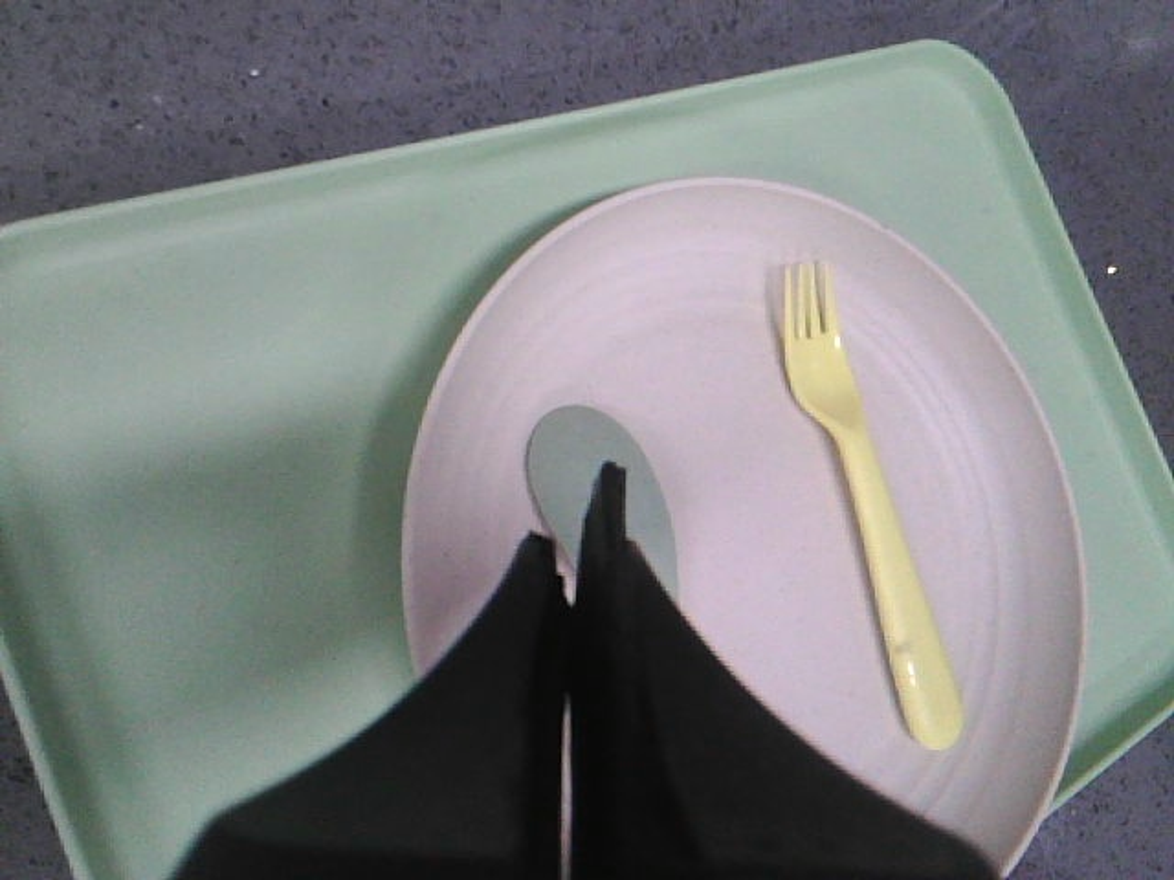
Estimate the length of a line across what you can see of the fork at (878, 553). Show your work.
Actual span ≈ 16.3 cm
Edge pixels: (790, 265), (939, 749)
Apparent span = √((939 − 790)² + (749 − 265)²) = 506 px
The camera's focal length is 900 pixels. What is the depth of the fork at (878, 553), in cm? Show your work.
Distance from the camera = focal length × actual span / apparent span = 900 × 16.3 / 506 = 29.0 cm
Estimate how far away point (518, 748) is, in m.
0.07
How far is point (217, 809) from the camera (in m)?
0.22
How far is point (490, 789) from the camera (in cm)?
6.5
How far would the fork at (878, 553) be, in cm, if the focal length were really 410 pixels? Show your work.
Distance from the camera = focal length × actual span / apparent span = 410 × 16.3 / 506 = 13.2 cm
